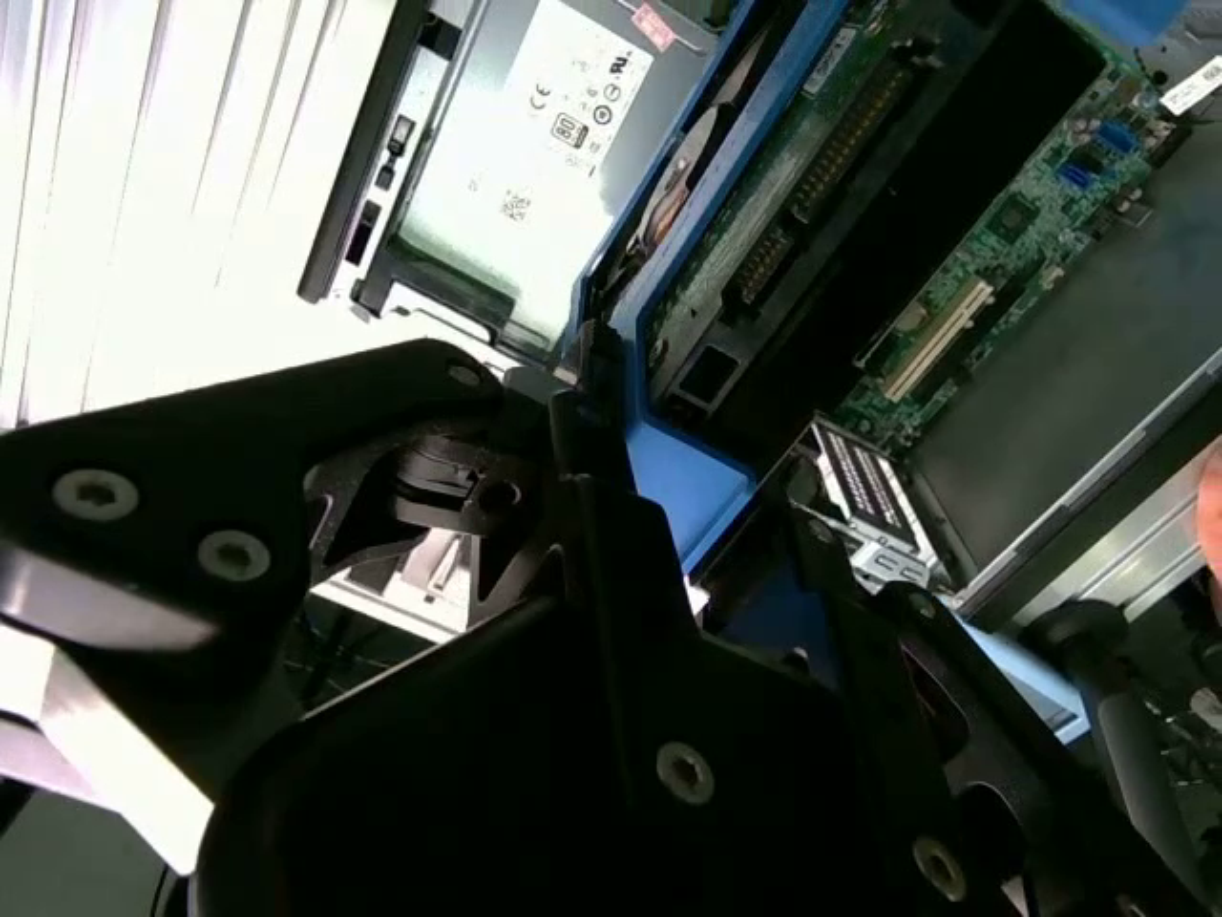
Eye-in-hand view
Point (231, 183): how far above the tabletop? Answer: Around 0 mm
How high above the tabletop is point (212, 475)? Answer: Around 385 mm
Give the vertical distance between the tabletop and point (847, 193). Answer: Around 324 mm
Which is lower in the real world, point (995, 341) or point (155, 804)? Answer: Point (995, 341)
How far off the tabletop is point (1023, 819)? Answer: Around 382 mm
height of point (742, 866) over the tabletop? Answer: Around 407 mm
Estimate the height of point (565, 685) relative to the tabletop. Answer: Around 391 mm
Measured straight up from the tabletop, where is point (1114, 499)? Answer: Around 154 mm
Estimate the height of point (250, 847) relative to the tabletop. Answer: Around 415 mm
